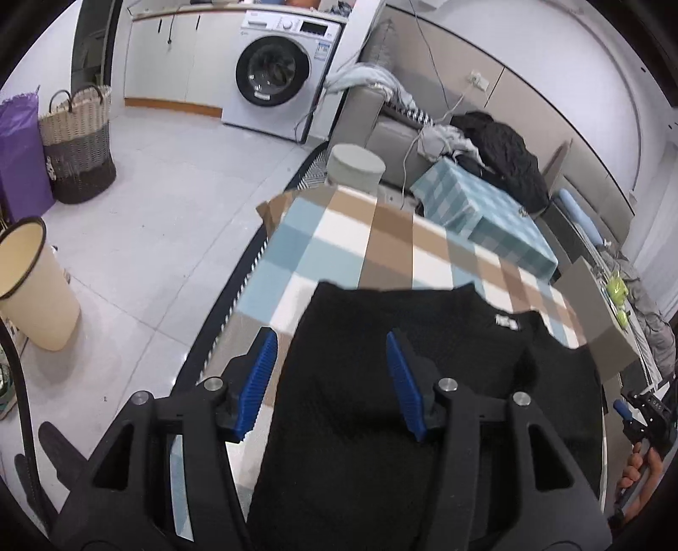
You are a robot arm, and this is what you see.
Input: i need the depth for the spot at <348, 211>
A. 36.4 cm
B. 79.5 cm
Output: A.
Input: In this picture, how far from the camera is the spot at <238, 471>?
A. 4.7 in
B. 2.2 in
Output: A.
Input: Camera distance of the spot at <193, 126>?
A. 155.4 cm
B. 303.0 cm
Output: A.
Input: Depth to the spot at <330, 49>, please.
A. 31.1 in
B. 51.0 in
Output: B.
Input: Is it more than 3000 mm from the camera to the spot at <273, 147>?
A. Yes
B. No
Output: B.
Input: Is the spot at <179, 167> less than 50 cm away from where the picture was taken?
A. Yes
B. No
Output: B.
